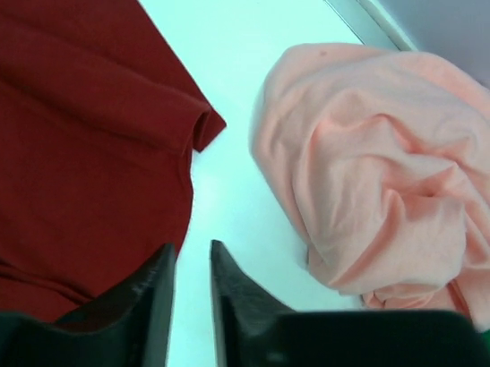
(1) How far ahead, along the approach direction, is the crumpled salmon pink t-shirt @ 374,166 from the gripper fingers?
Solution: 8.4cm.
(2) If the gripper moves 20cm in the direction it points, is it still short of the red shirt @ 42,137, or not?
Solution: No.
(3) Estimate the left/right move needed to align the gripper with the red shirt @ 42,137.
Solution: Left 10.1cm.
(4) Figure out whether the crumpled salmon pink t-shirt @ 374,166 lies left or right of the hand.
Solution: Right.
